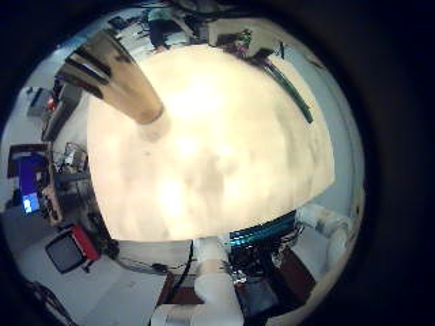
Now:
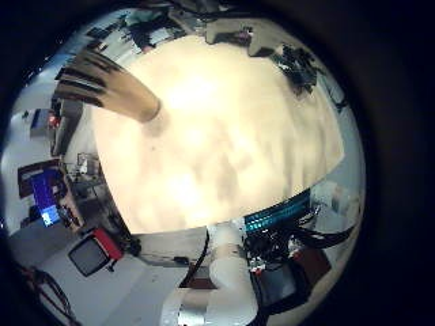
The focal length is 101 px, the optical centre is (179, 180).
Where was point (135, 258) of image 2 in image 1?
[112, 261]
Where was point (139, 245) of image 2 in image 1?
[117, 248]
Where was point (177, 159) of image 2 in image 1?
[169, 168]
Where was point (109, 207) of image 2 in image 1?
[90, 204]
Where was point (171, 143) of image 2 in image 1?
[166, 150]
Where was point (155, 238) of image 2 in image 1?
[134, 243]
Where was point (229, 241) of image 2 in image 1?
[215, 257]
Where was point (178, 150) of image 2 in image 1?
[172, 159]
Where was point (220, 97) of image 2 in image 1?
[223, 112]
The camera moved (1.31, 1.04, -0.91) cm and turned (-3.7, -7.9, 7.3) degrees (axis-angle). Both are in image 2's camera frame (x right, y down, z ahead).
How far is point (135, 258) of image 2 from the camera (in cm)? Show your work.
Same point in image 1: (112, 261)
Lens distortion: too large to triangulate
Depth ~ 156.7 cm
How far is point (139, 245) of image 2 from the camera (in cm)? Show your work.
Same point in image 1: (117, 248)
Lens distortion: too large to triangulate
Depth ~ 148.6 cm
